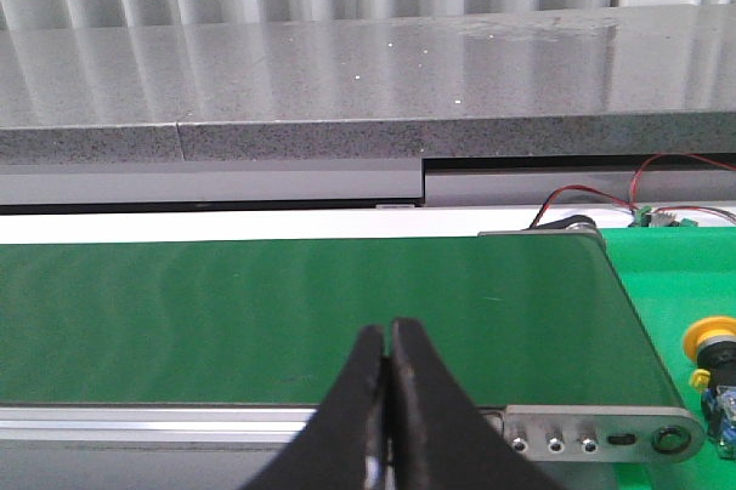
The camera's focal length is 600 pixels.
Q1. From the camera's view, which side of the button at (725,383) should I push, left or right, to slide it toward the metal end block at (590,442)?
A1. right

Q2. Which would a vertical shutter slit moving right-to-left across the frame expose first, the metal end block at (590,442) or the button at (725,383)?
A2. the button

